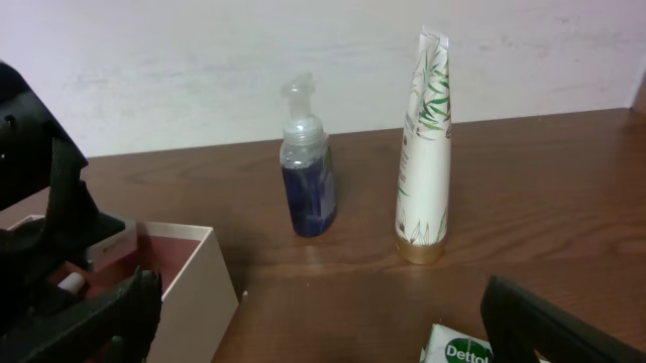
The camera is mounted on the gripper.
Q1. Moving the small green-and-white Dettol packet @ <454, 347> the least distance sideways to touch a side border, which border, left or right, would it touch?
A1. right

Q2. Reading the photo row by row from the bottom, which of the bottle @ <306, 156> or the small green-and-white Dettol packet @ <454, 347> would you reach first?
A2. the small green-and-white Dettol packet

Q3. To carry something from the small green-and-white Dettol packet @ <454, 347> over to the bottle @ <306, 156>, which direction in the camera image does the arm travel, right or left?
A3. left

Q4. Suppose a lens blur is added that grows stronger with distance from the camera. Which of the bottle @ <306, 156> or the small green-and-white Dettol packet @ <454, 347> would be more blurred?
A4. the bottle

